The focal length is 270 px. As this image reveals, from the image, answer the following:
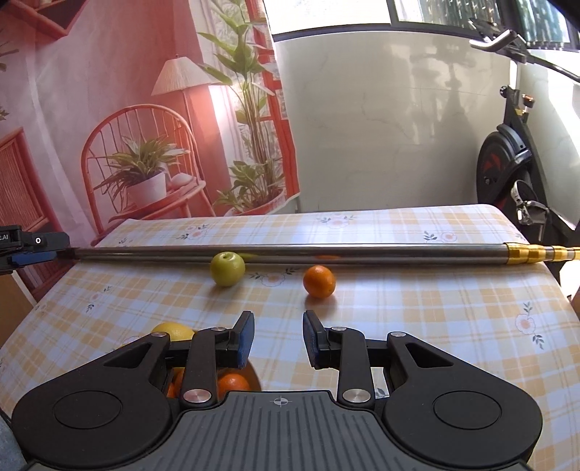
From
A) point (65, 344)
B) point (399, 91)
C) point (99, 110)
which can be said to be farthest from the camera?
point (399, 91)

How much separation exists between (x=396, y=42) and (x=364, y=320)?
1.332 m

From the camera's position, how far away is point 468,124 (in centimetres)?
101.6

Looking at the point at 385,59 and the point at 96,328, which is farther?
the point at 385,59

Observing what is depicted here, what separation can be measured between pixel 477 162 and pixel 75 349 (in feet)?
5.180

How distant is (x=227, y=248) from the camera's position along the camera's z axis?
0.395m

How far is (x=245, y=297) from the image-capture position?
0.341 m

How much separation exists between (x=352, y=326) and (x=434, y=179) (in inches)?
52.42

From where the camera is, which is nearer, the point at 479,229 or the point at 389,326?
the point at 389,326

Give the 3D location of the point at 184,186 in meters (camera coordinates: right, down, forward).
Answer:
(-0.329, -0.237, 0.890)

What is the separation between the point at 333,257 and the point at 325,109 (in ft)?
3.700

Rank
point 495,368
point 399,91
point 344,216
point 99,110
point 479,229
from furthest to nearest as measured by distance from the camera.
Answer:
point 399,91
point 99,110
point 344,216
point 479,229
point 495,368

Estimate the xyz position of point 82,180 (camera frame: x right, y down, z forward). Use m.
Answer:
(-0.579, -0.218, 0.628)

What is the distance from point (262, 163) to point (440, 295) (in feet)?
3.213

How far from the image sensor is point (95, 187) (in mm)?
667

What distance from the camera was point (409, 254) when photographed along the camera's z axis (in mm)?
315

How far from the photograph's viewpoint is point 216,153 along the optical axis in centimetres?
94.4

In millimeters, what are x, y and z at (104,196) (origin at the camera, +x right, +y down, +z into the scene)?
(-536, -176, 699)

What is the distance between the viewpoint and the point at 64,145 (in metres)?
0.547

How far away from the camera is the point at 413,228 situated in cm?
39.9

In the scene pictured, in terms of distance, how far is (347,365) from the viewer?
2.83 inches

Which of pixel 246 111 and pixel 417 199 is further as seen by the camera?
pixel 417 199

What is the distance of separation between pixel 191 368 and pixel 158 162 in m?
0.877
